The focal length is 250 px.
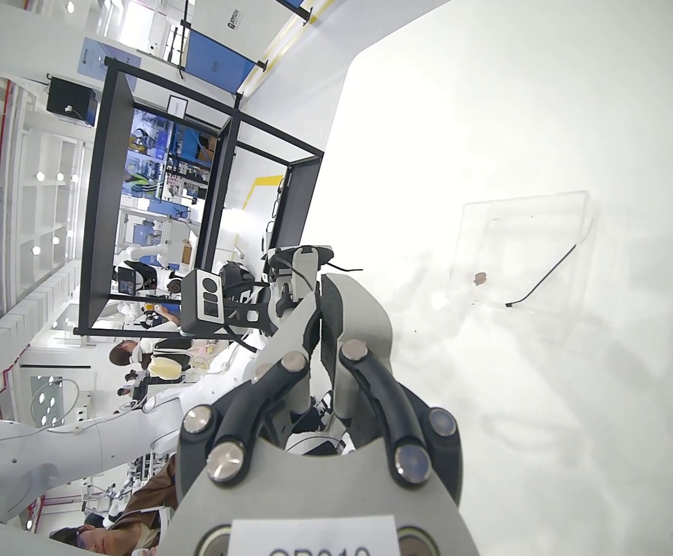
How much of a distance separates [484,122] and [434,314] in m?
0.23

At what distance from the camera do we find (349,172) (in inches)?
19.14

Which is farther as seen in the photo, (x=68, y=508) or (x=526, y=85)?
(x=68, y=508)

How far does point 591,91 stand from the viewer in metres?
0.20

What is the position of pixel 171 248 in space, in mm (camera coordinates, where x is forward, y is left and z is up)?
(2742, 1733, 298)

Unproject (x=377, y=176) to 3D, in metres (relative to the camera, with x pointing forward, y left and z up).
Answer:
(0.421, -0.078, 0.166)

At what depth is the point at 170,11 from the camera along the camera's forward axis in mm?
3372

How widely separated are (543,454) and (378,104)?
0.53 m

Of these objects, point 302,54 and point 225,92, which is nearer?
point 302,54

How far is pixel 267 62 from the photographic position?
340.3cm

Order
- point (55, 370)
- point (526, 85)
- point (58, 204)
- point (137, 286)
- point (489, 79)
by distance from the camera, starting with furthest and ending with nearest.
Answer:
1. point (58, 204)
2. point (55, 370)
3. point (137, 286)
4. point (489, 79)
5. point (526, 85)

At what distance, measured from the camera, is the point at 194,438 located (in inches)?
2.54

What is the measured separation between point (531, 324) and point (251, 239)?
9.561ft

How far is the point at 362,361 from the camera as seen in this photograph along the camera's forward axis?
81 millimetres

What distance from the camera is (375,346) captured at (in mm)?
90

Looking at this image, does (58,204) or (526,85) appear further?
(58,204)

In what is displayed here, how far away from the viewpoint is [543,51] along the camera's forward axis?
0.763 ft

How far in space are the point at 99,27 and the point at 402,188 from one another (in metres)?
5.62

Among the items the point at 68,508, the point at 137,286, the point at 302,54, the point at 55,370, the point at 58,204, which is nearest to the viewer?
the point at 137,286

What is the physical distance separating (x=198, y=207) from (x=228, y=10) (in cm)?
248.9

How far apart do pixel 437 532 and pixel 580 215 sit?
0.26 meters

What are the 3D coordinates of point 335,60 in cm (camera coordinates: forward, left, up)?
(193.8, -4.4, 172.7)

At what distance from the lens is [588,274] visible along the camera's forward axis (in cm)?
19.1
